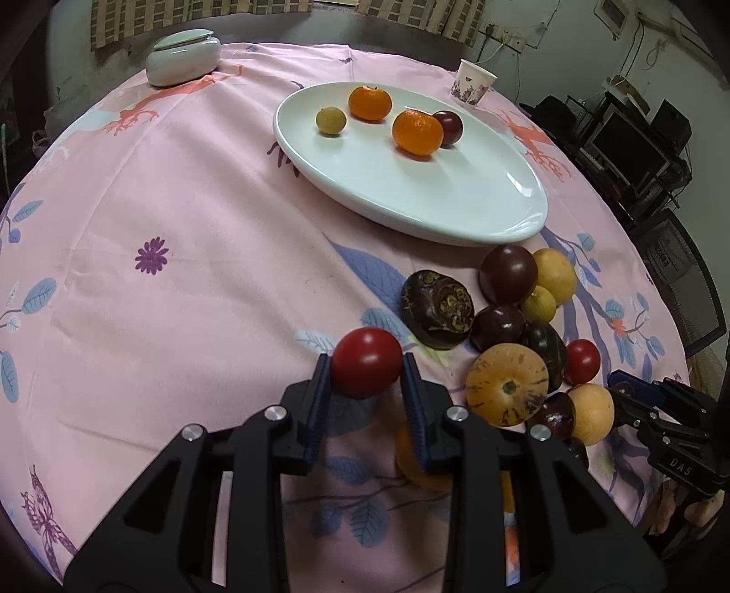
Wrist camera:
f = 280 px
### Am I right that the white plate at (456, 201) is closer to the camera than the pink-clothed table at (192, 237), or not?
No

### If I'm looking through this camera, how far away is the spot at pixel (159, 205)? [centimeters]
That's 15.3 cm.

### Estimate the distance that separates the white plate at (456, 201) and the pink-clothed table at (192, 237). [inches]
Estimated: 7.8 in.

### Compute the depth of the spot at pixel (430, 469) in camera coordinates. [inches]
It's roughly 2.5 in from the lens.

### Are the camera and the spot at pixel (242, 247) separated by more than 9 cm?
Yes

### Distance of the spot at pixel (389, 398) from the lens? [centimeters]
It's roughly 12.2 cm from the lens.

